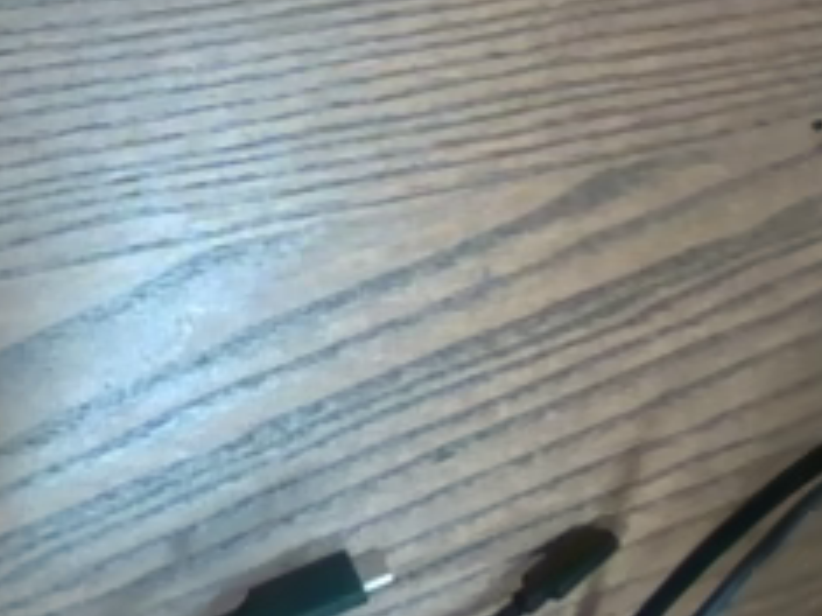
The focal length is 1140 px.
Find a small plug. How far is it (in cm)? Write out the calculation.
Location: (571, 558)
Edges: (515, 603), (608, 528)
Apparent span = sqrt((608 - 515)**2 + (603 - 528)**2) = 119 px
Actual span ~ 3.0 cm
Depth = focal length * actual span / apparent span = 1140 * 3.0 / 119 = 28.7 cm
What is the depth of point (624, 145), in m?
0.275
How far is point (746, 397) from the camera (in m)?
0.287
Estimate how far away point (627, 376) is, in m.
0.278
